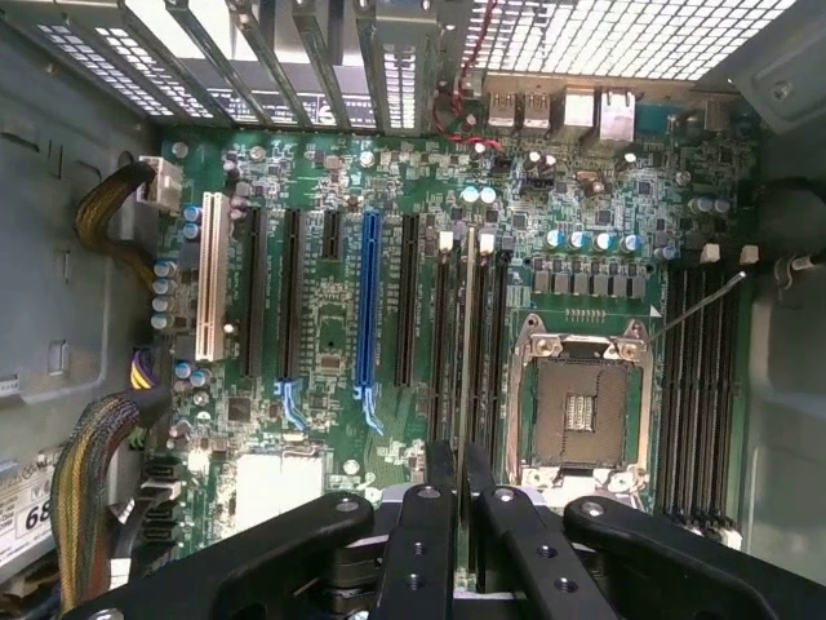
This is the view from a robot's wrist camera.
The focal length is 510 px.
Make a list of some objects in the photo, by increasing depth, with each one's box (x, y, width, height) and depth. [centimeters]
red wire: [432, 0, 70, 150], 24.7 cm
white expansion slot: [196, 192, 35, 170], 25.3 cm
blue expansion slot: [355, 212, 28, 222], 25.9 cm
black RAM slot: [321, 211, 21, 50], 26.0 cm
black expansion slot: [240, 209, 28, 168], 26.0 cm
black RAM slot: [279, 209, 26, 172], 26.1 cm
black RAM slot: [395, 214, 24, 172], 26.6 cm
black RAM slot: [428, 253, 25, 187], 26.8 cm
black RAM slot: [465, 257, 25, 186], 26.8 cm
black RAM slot: [480, 251, 32, 213], 26.9 cm
green motherboard: [152, 106, 607, 448], 26.9 cm
black expansion slot: [656, 265, 86, 259], 27.1 cm

